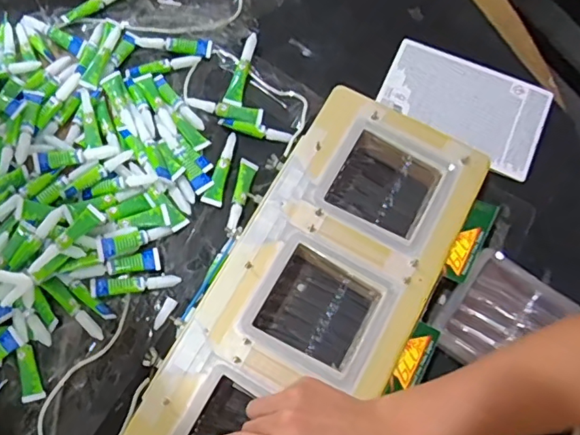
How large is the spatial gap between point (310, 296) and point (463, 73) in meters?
0.310

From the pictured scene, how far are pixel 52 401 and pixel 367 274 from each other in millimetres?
300

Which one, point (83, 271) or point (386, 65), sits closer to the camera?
point (83, 271)

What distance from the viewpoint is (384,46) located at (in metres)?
0.626

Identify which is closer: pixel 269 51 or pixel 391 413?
pixel 391 413

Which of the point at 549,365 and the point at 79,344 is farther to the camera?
the point at 79,344

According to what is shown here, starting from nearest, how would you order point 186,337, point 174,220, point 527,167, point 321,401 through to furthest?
point 321,401 → point 186,337 → point 174,220 → point 527,167

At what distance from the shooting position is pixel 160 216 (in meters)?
0.494

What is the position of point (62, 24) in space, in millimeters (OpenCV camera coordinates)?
(-255, -215, 567)

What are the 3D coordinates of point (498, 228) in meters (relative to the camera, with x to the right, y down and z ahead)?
(0.202, 0.012, 0.551)

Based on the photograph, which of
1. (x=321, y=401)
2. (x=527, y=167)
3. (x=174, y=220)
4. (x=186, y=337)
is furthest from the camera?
(x=527, y=167)

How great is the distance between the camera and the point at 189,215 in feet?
1.670

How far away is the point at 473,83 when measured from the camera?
60.2 centimetres

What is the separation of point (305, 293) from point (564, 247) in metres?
0.264

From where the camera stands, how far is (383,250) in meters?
0.486

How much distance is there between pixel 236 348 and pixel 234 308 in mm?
35

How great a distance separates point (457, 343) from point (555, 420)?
102 millimetres

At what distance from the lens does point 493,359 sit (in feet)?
1.297

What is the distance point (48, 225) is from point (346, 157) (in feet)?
0.938

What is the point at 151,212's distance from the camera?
49.3cm

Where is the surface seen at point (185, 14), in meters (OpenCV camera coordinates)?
(-0.121, -0.230, 0.596)

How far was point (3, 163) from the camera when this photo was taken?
0.475 metres

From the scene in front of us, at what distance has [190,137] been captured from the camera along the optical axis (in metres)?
0.532
